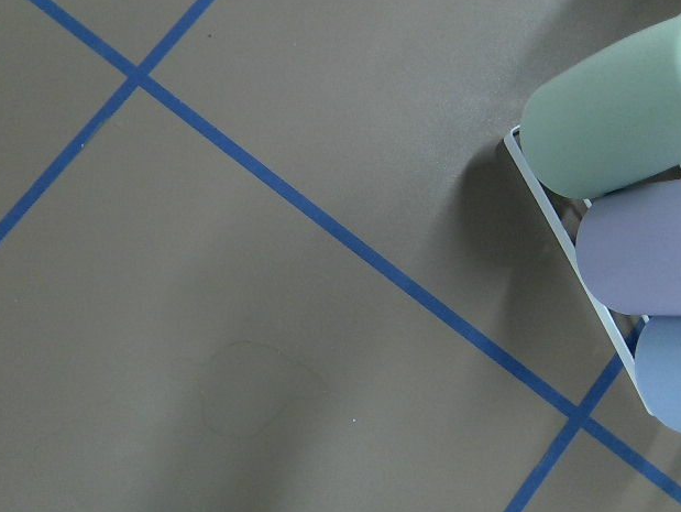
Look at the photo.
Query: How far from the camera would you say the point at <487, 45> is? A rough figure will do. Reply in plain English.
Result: The camera is 0.37 metres from the point at <487, 45>.
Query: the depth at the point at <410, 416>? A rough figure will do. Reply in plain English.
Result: The depth is 0.35 metres.
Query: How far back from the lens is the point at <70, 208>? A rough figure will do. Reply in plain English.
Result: The camera is 0.36 metres from the point at <70, 208>.
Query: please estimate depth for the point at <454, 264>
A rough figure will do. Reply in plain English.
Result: The depth is 0.36 metres.
